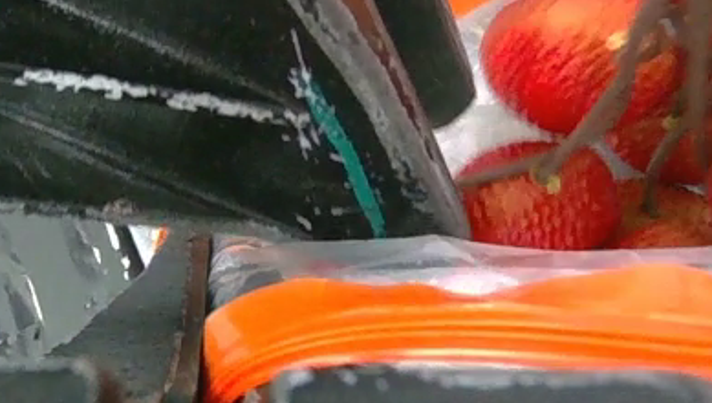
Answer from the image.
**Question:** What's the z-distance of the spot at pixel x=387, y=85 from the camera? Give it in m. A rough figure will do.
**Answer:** Approx. 0.09 meters.

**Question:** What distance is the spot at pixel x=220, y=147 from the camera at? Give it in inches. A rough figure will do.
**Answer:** Approx. 4 inches.

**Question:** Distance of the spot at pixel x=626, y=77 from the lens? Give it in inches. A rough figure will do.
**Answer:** Approx. 5 inches.

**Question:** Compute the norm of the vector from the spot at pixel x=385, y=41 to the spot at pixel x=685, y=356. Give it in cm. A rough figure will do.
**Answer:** Approx. 4 centimeters.

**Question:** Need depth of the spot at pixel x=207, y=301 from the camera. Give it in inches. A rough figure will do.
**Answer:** Approx. 4 inches.

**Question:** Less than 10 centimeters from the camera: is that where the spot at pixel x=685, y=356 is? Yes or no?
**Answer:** Yes.

